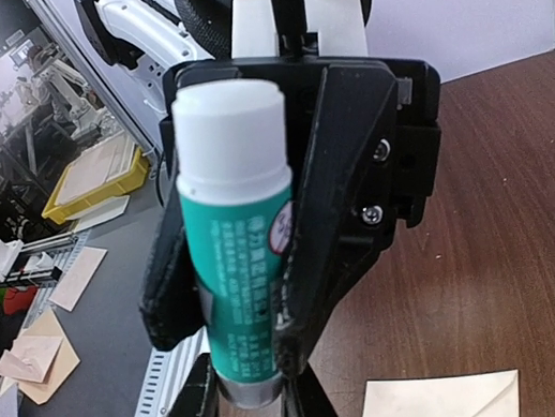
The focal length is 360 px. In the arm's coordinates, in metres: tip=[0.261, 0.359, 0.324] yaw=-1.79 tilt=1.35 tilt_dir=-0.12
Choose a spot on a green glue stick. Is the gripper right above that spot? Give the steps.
Green glue stick: at (234, 181)
Spot straight below the gripper: (249, 369)
Offset right in the image ≈ 0.027 m (measured in the arm's xy plane; from this camera angle, the point appears left of the landing spot)
Offset up in the image ≈ 0.002 m
Image right, in the arm's axes = (cos(yaw), sin(yaw)) = (cos(-1.79), sin(-1.79)) = (-0.217, -0.976)
Image up, in the arm's axes = (-sin(yaw), cos(yaw)) = (0.976, -0.217)
Move = offset right * image right + offset up * image up = 0.027 * (-0.217, -0.976) + 0.002 * (0.976, -0.217) = (-0.004, -0.027) m
Goal = tip + move = (0.261, 0.359) + (-0.004, -0.027) = (0.257, 0.332) m
Distance to move = sqrt((-0.004)^2 + (-0.027)^2) = 0.027 m
Lined up (within 0.02 m)? 0.027 >= 0.02, so no
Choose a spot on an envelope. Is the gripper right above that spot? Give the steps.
Envelope: at (471, 404)
Spot straight below the gripper: (249, 369)
Offset right in the image ≈ 0.094 m
Offset up in the image ≈ 0.026 m (measured in the arm's xy plane; from this camera angle, the point appears below the landing spot)
Image right, in the arm's axes = (cos(yaw), sin(yaw)) = (cos(-1.79), sin(-1.79)) = (-0.217, -0.976)
Image up, in the arm's axes = (-sin(yaw), cos(yaw)) = (0.976, -0.217)
Move = offset right * image right + offset up * image up = 0.094 * (-0.217, -0.976) + 0.026 * (0.976, -0.217) = (0.005, -0.097) m
Goal = tip + move = (0.261, 0.359) + (0.005, -0.097) = (0.266, 0.262) m
Distance to move = sqrt(0.005^2 + (-0.097)^2) = 0.097 m
Lined up (within 0.02 m)? 0.097 >= 0.02, so no
